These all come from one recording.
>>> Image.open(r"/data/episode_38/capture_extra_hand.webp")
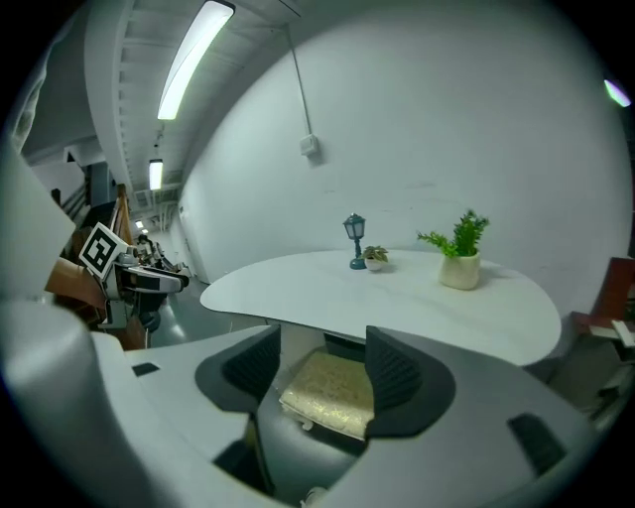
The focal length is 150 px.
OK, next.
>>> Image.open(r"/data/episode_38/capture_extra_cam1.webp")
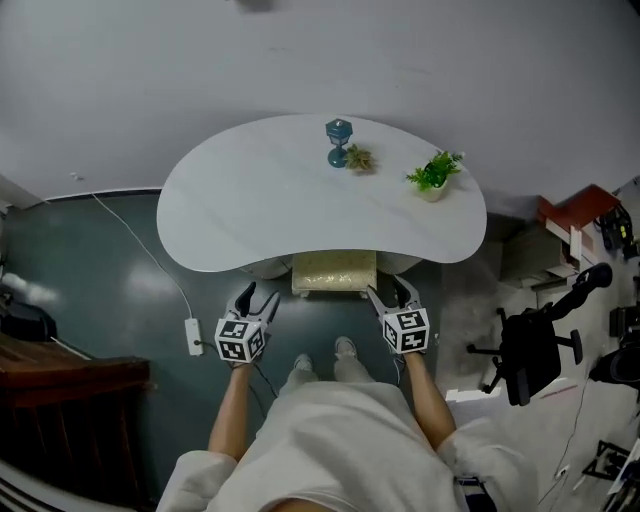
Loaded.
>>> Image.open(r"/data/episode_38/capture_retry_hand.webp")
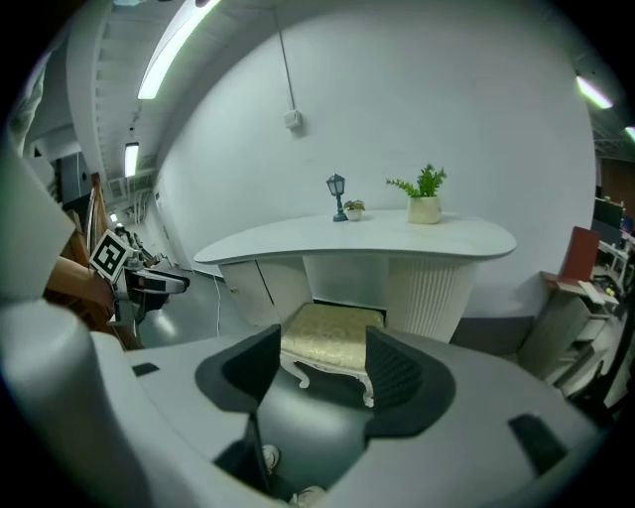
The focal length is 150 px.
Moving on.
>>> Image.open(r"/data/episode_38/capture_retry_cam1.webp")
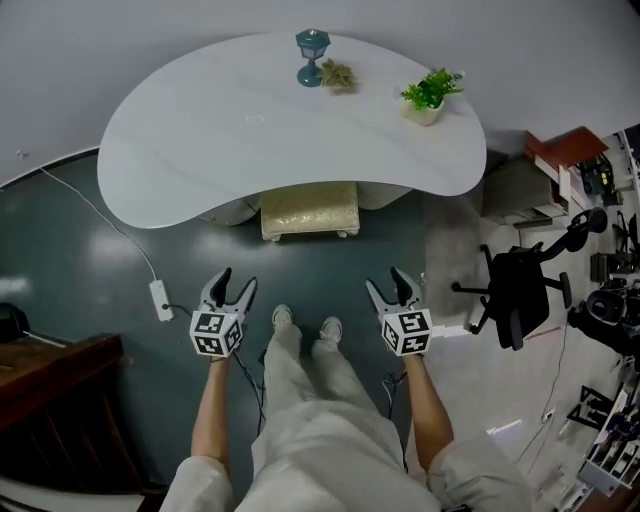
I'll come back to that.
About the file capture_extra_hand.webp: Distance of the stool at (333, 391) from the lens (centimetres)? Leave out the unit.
40.1

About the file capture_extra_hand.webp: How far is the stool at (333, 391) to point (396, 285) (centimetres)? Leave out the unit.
41.5

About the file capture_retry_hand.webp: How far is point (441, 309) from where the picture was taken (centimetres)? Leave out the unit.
34.8

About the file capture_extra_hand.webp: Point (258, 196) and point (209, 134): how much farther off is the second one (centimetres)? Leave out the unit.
23.7

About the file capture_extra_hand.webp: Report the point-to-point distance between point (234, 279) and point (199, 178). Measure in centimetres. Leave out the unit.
219.5

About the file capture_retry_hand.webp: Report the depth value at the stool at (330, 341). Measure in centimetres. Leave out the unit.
47.4

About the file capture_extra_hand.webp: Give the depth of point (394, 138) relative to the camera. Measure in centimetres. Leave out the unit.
51.7

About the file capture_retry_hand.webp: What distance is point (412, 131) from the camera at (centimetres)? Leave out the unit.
52.4

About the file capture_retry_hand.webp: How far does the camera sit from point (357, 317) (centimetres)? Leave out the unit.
55.3

